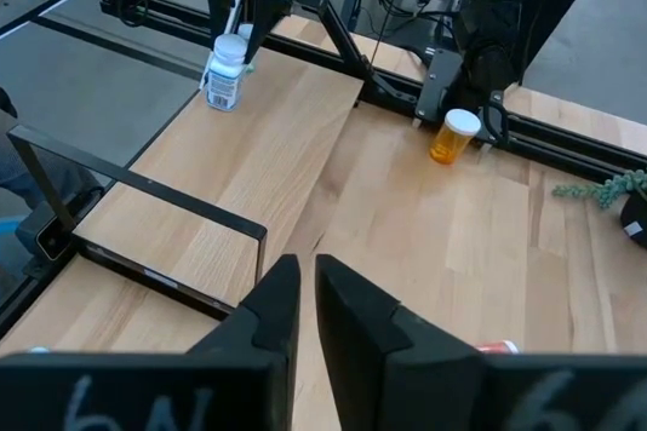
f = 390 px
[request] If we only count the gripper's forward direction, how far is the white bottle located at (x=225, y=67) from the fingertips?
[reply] 40.5cm
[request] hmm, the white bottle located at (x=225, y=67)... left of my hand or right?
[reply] left
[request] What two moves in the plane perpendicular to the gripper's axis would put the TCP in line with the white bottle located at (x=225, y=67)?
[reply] 6.5cm to the left; 5.2cm up
